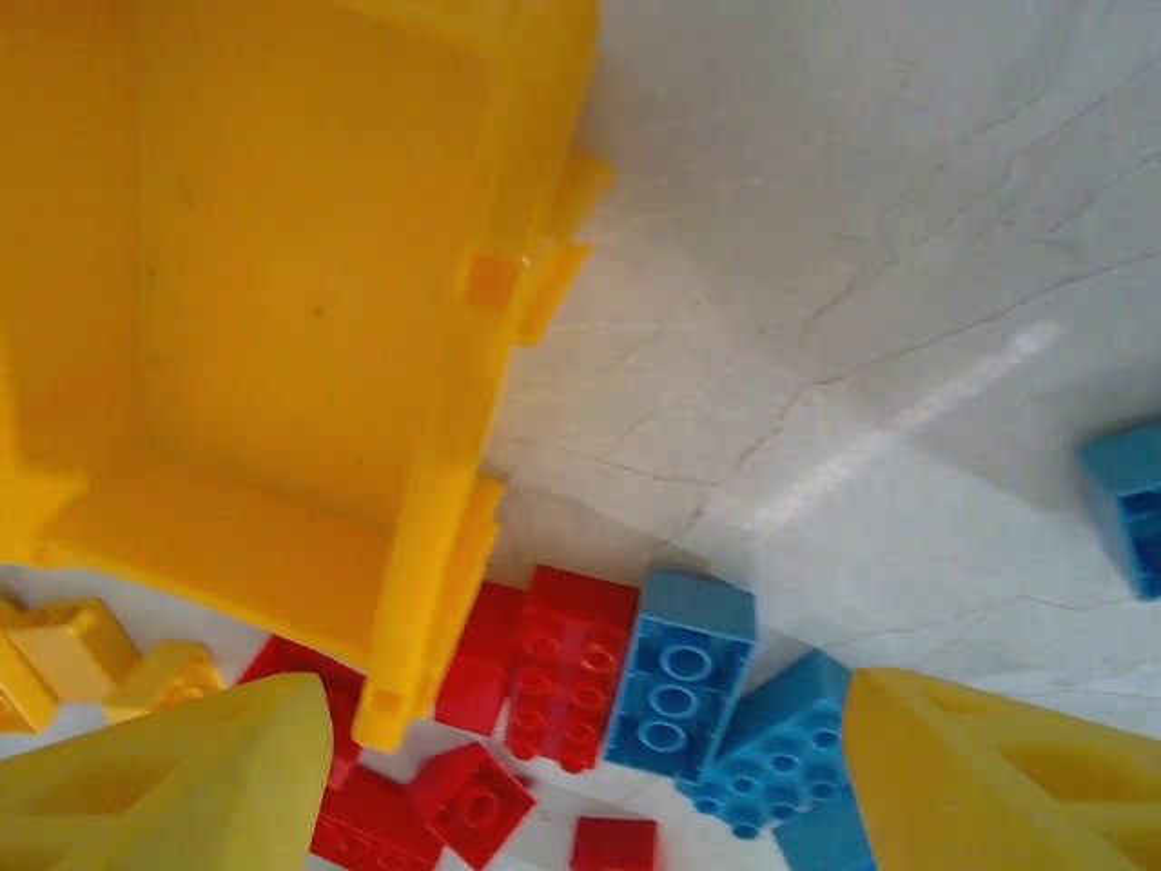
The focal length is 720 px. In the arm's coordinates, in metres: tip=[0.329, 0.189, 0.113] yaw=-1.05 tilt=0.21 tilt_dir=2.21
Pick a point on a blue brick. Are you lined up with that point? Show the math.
Blue brick: at (681, 672)
Spot straight below the gripper: (662, 394)
Error right in the picture ≈ 0.011 m
Error up in the picture ≈ -0.074 m
Picture right, in the arm's axes = (cos(yaw), sin(yaw)) = (cos(-1.05), sin(-1.05)) = (0.498, -0.867)
Picture up, in the arm's axes = (-sin(yaw), cos(yaw)) = (0.867, 0.498)
Move = error right · picture right + error up · picture up = 0.011 · (0.498, -0.867) + (-0.074) · (0.867, 0.498) = (-0.059, -0.046) m
New position = tip + move = (0.329, 0.189) + (-0.059, -0.046) = (0.270, 0.143) m
Distance to move = √((-0.059)² + (-0.046)²) = 0.075 m
Lined up (within 0.02 m)? 0.075 ≥ 0.02, so no
